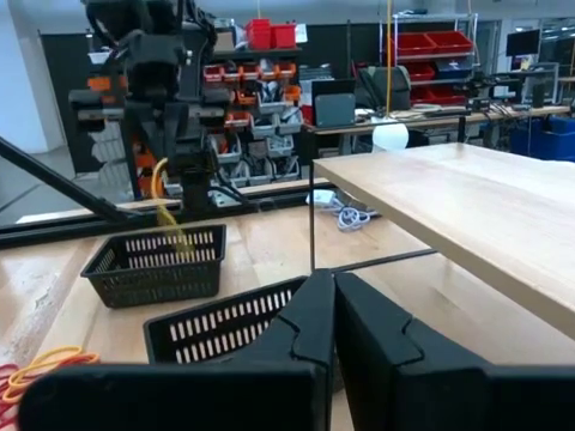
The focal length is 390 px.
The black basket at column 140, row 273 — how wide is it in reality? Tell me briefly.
My estimate is 15.0 cm.
